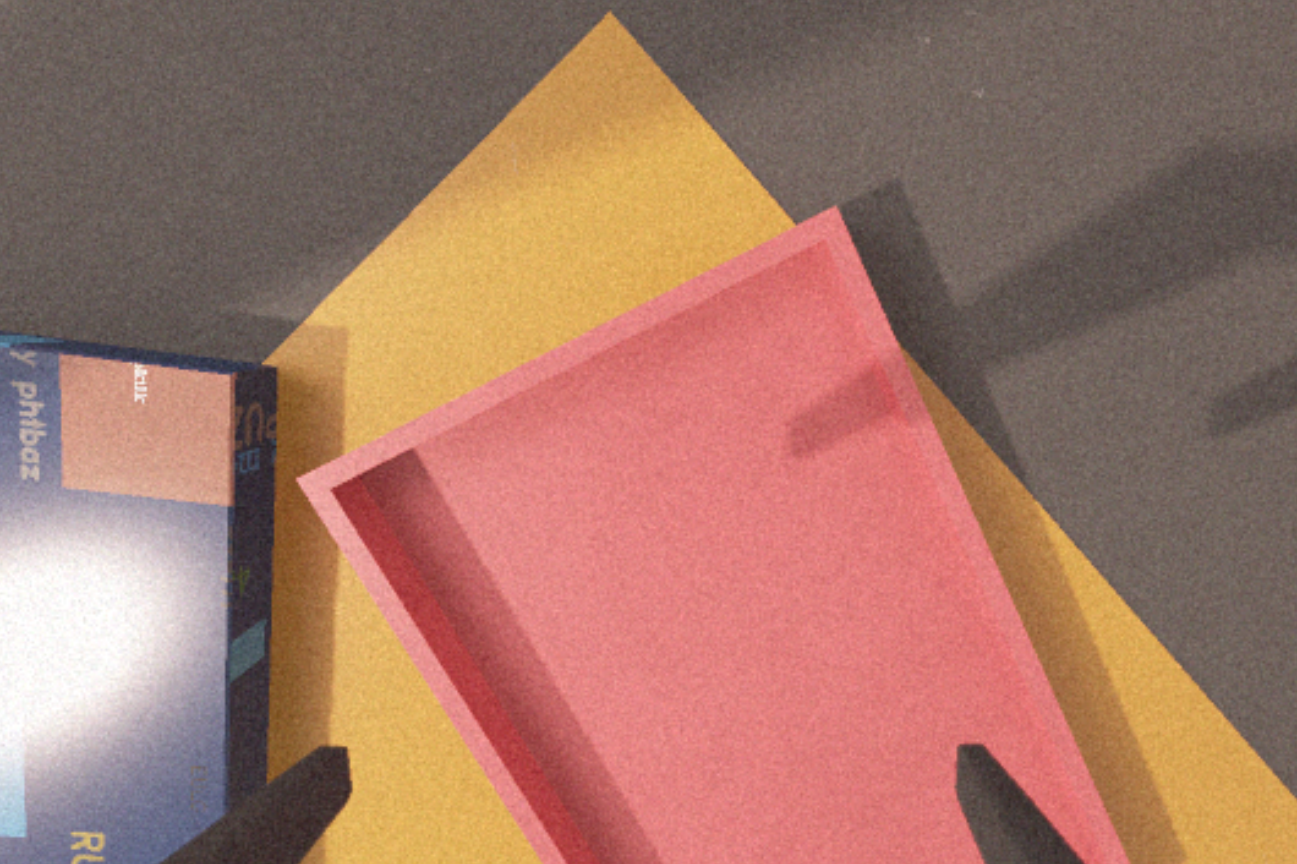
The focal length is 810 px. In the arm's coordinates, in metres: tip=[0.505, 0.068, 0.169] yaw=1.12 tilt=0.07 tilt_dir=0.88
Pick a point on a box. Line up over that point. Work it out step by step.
Box: pixel (111, 627)
Spot straight below the gripper: (671, 583)
Offset right in the picture ≈ -0.141 m
Offset up in the picture ≈ 0.000 m
Picture right, in the arm's axes = (cos(yaw), sin(yaw)) = (cos(1.12), sin(1.12)) = (0.436, 0.900)
Picture up, in the arm's axes = (-sin(yaw), cos(yaw)) = (-0.900, 0.436)
Move = offset right × picture right + offset up × picture up = -0.141 × (0.436, 0.900) + 0.000 × (-0.900, 0.436) = (-0.061, -0.127) m
New position = tip + move = (0.505, 0.068) + (-0.061, -0.127) = (0.444, -0.059) m
Distance to move = √((-0.061)² + (-0.127)²) = 0.141 m
Already lined up (within 0.02 m)? 0.141 ≥ 0.02, so no
